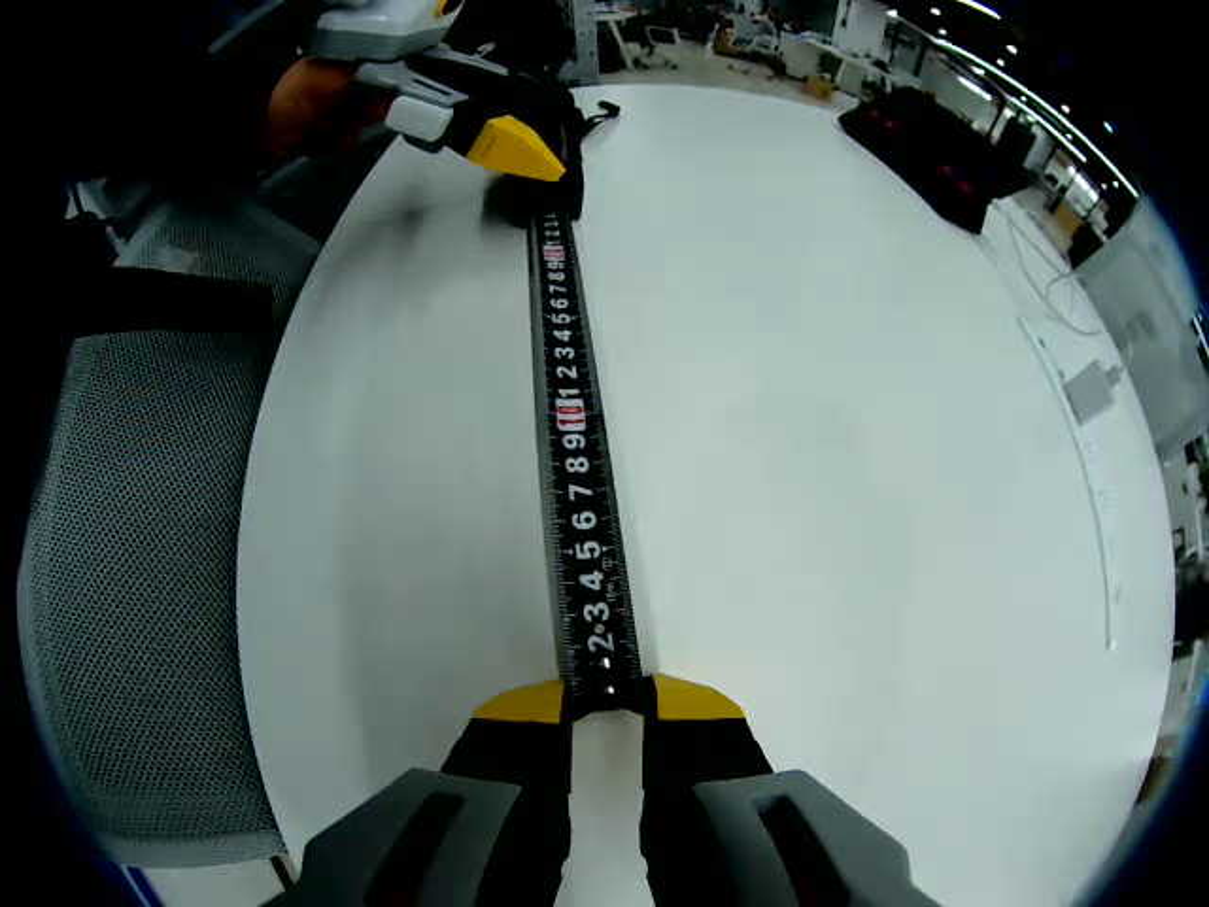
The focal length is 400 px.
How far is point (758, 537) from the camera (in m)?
0.140
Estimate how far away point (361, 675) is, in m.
0.126
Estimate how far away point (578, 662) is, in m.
0.107
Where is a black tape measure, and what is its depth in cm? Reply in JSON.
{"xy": [594, 615], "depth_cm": 11.4}
